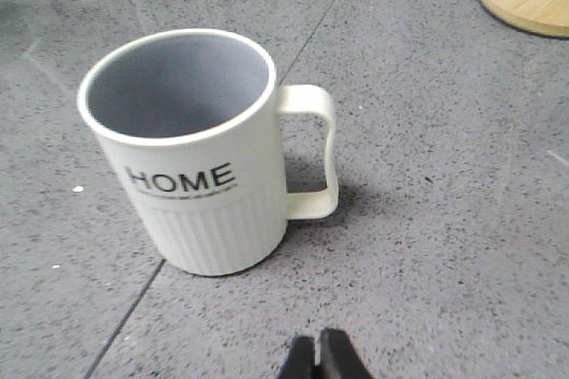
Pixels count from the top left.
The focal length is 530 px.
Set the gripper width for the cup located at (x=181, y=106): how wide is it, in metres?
Roughly 0.094 m.
